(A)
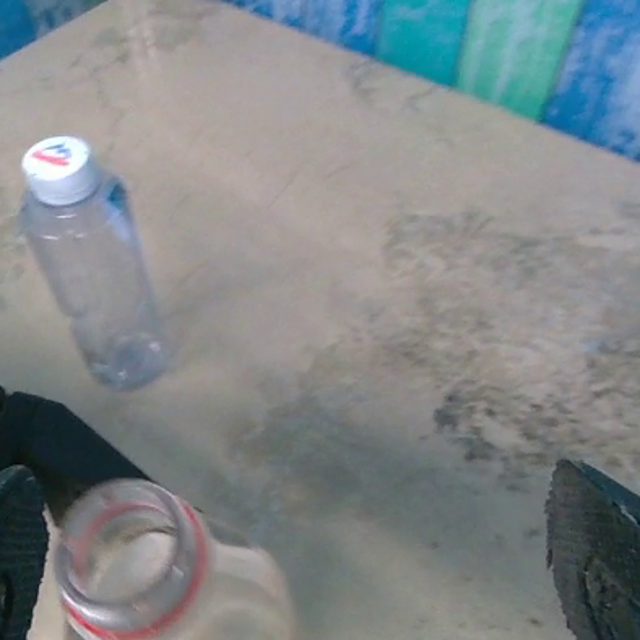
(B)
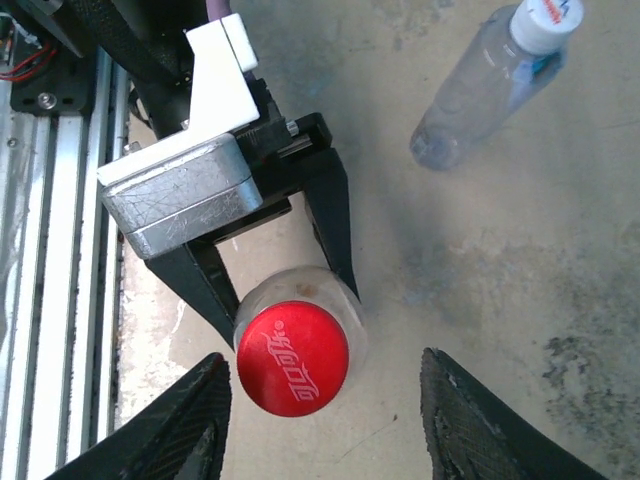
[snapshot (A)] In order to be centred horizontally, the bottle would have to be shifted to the right.
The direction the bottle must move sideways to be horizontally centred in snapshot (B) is left.
